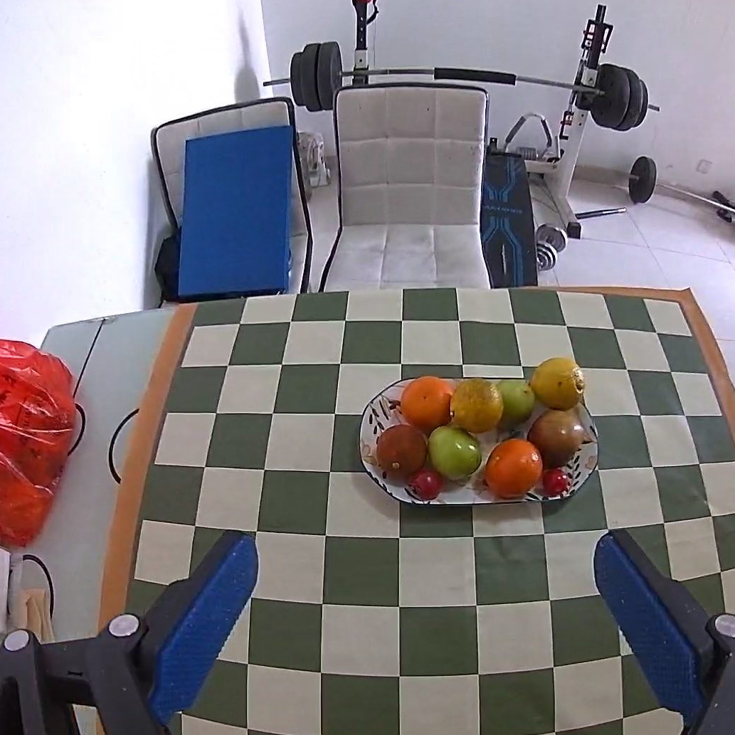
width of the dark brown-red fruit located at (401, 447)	0.05 meters
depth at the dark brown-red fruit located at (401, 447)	0.44 meters
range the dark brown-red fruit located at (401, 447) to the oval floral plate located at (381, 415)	0.07 meters
